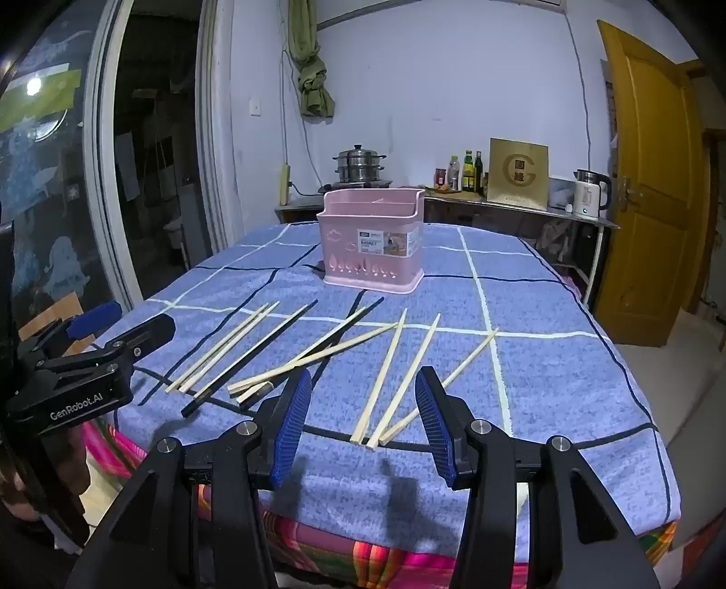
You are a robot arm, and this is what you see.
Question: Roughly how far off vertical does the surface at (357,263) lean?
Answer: 0°.

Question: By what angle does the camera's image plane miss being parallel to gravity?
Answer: 27°.

